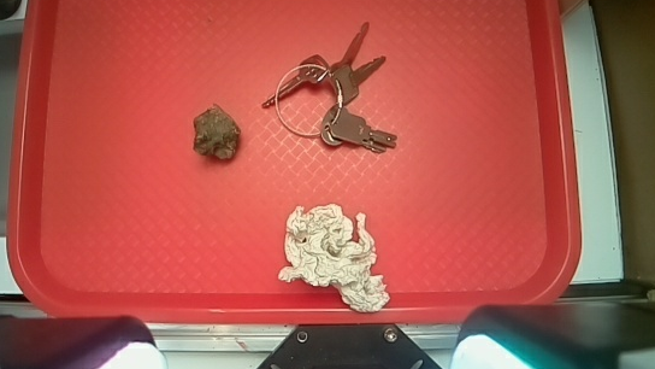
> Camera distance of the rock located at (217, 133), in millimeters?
Its depth is about 271 mm.
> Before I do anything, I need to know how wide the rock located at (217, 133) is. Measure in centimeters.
I'd say 3.1 cm.
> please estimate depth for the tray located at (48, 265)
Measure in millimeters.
The camera is 291 mm from the tray located at (48, 265).
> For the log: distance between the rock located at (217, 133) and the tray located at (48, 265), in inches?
Around 6.5 in.
